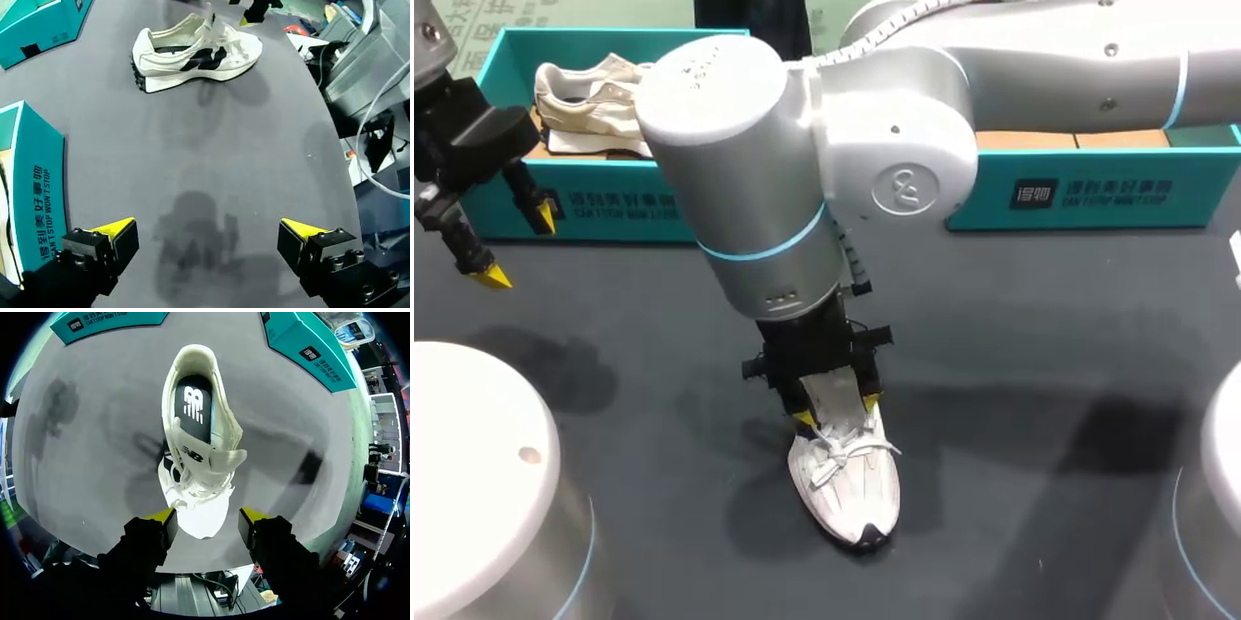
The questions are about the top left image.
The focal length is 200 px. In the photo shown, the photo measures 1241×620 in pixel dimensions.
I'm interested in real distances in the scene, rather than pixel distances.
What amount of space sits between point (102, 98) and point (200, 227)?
0.31 meters

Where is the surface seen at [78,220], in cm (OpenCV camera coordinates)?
(-22.2, 11.6, 27.8)

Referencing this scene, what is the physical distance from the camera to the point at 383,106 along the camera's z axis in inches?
20.68

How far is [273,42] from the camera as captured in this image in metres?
0.47

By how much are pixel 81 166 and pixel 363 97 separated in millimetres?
939

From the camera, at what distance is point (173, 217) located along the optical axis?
308mm

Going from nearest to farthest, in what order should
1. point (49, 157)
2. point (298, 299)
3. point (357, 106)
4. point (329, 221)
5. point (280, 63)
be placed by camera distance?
1. point (49, 157)
2. point (298, 299)
3. point (329, 221)
4. point (280, 63)
5. point (357, 106)

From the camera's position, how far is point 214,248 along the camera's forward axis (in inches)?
11.92

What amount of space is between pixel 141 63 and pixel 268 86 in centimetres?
28.3

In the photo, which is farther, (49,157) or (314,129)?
(314,129)

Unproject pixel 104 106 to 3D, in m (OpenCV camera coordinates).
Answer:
(-0.199, -0.092, 0.344)

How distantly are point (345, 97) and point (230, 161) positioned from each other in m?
0.67

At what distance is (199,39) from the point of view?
0.985ft

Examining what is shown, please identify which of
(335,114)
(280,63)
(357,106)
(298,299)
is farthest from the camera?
(335,114)

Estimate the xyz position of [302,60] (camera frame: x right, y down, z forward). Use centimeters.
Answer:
(27.8, -27.3, 47.2)

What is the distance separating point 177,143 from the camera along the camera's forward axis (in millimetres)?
346

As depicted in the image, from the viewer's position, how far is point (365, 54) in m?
0.47

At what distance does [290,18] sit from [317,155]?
2297 millimetres

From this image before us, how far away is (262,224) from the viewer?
0.33m

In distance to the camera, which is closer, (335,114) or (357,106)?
(357,106)

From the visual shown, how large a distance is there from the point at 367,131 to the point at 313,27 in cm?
195.3

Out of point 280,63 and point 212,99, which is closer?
point 212,99

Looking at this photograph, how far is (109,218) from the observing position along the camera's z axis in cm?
29.0
